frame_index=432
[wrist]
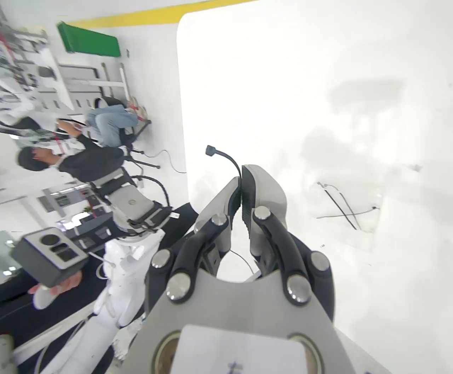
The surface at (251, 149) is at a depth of 0.355 m.
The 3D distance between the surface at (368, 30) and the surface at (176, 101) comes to 1.650 m.
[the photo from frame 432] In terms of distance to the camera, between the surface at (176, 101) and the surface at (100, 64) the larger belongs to the surface at (100, 64).
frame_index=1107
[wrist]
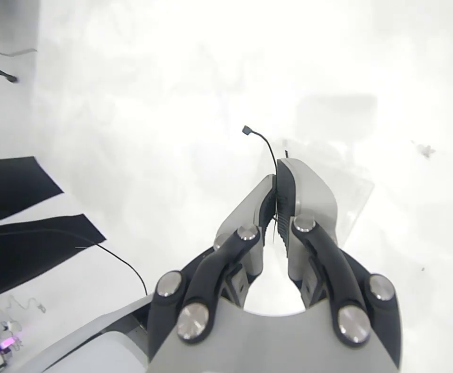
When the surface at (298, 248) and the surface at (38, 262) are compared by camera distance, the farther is the surface at (38, 262).
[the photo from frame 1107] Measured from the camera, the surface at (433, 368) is 0.172 m away.
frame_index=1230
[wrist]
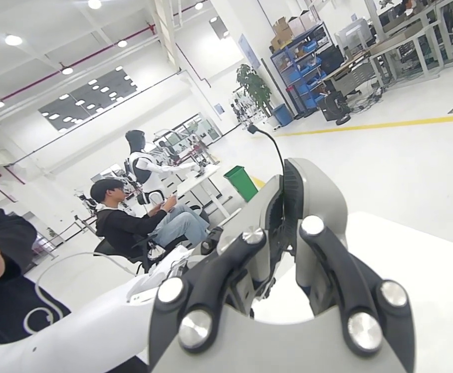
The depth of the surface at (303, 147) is 3.407 m.
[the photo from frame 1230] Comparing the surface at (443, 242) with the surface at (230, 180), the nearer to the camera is the surface at (443, 242).
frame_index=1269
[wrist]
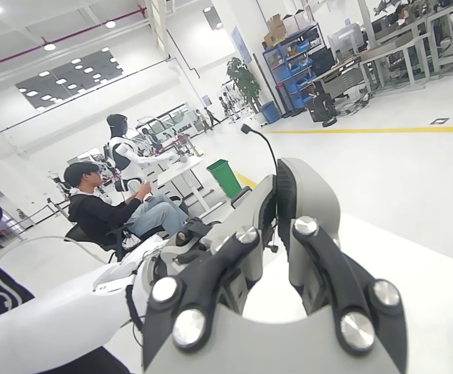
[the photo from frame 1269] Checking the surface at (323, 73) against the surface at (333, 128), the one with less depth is the surface at (333, 128).
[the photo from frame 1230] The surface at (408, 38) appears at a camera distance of 2.472 m.
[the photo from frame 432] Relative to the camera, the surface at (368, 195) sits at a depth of 0.241 m.
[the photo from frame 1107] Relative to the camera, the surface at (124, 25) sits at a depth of 0.281 m.
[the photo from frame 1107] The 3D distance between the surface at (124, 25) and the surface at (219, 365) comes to 0.350 m.
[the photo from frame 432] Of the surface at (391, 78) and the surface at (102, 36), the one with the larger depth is the surface at (102, 36).
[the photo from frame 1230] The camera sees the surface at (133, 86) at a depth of 6.255 m.
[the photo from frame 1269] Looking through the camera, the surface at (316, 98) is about 3.552 m away.
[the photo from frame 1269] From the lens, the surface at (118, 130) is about 2.734 m away.
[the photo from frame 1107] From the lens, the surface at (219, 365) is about 0.057 m away.
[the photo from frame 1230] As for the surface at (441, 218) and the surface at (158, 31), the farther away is the surface at (158, 31).
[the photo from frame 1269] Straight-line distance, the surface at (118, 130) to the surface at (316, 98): 3.014 m.
